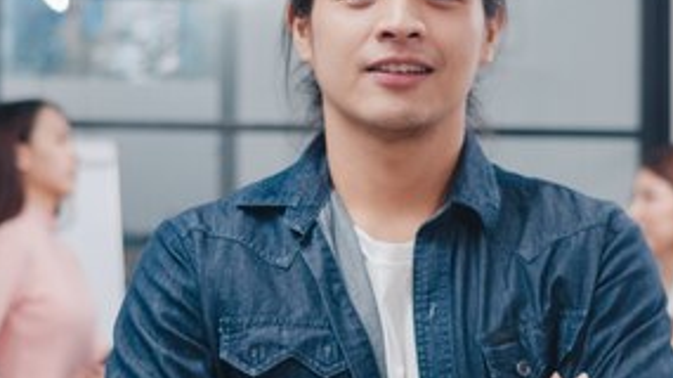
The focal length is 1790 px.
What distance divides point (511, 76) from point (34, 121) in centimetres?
227

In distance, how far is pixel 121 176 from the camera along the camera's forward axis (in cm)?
509

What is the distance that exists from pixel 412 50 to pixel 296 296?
22cm

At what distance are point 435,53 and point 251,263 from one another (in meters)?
0.23

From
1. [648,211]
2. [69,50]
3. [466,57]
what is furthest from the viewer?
[69,50]

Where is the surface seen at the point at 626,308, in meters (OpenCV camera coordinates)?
(0.24, 0.10, 1.48)

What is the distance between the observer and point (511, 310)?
1451 millimetres

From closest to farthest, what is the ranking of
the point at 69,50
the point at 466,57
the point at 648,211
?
the point at 466,57 < the point at 648,211 < the point at 69,50

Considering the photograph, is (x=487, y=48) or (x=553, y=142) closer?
(x=487, y=48)

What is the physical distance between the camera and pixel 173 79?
5.15 m

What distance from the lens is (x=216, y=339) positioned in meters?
1.45

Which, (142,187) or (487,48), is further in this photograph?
(142,187)

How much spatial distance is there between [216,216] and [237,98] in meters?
3.78

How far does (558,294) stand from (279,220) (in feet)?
0.78

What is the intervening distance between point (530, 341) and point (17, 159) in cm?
251

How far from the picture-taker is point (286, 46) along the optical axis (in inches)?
68.0

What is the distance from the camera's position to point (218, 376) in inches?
57.2

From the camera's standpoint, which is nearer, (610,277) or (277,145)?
(610,277)

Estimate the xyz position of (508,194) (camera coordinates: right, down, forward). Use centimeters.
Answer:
(15, 0, 151)

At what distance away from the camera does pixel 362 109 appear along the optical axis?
145cm

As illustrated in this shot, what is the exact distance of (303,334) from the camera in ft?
4.69

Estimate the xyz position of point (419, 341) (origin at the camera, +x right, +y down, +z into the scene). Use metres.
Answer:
(0.07, 0.12, 1.43)

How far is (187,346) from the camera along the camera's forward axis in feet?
4.80
